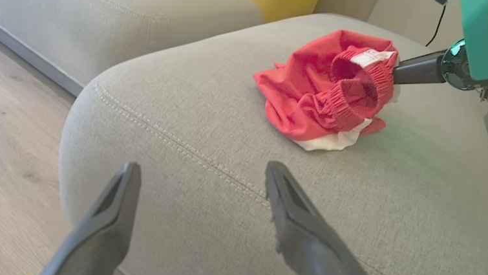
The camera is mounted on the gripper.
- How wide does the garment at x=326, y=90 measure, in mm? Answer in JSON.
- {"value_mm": 144}
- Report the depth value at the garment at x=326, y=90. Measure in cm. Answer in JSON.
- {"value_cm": 34}
